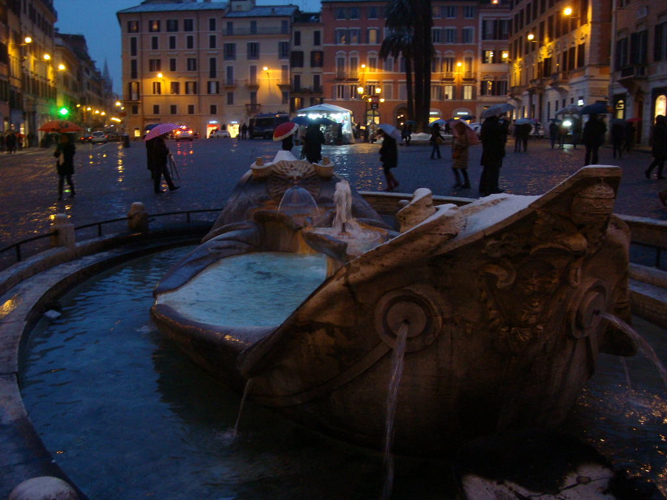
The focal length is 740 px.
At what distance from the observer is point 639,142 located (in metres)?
32.4

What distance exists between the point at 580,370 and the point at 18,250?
5.42 meters

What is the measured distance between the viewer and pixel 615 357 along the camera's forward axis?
5.02m

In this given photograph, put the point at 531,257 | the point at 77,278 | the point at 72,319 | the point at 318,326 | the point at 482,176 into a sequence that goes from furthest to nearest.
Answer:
the point at 482,176, the point at 77,278, the point at 72,319, the point at 318,326, the point at 531,257

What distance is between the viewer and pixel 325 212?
6957 mm

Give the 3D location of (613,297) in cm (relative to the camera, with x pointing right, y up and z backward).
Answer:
(123, -21, -324)

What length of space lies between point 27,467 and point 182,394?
158 cm

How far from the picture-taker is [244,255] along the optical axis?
263 inches

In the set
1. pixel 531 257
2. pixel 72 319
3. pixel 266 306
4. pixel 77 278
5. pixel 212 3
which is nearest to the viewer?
pixel 531 257

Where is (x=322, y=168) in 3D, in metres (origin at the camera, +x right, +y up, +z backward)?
(-0.11, 0.82, -7.43)

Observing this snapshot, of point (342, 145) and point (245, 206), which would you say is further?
point (342, 145)

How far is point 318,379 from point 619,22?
126 ft

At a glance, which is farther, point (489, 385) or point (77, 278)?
point (77, 278)

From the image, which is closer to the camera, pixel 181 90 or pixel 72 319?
pixel 72 319

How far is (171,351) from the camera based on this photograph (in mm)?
5211

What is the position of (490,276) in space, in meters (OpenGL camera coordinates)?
(0.59, -0.10, -2.80)

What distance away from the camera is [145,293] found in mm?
6926

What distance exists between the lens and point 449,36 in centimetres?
6700

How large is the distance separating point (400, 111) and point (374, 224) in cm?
6158

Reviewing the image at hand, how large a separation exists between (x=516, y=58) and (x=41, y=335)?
58.5m

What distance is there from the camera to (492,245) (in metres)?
2.72

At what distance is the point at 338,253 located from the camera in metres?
5.18

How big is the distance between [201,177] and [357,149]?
14058mm
